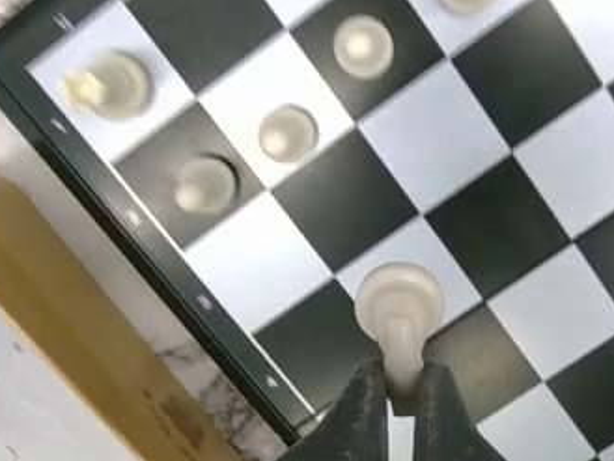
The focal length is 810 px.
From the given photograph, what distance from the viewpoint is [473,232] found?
0.23 metres

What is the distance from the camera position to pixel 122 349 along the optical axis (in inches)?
10.02

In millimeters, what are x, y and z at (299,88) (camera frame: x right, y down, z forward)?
(-1, -39, 231)

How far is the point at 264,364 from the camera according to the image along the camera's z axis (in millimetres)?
251

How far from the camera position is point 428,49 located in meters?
0.22

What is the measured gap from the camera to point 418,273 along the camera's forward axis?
166 mm

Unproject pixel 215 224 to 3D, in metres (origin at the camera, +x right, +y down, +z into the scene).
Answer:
(-0.025, -0.001, 0.243)

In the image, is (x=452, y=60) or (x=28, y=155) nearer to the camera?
(x=452, y=60)

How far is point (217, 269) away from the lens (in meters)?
0.25

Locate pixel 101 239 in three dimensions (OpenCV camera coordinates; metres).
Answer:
(-0.062, 0.003, 0.266)

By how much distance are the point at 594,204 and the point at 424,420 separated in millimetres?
140

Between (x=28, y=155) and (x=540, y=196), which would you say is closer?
(x=540, y=196)

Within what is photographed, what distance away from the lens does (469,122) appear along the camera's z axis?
0.23 metres

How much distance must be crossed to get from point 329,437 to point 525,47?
15.1 centimetres

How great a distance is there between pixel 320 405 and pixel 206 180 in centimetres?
7.7

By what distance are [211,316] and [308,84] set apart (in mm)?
75

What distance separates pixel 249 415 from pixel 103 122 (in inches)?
4.09

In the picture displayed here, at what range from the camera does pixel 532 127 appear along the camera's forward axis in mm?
225

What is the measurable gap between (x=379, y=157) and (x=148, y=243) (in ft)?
0.24

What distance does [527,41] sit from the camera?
22.0 cm
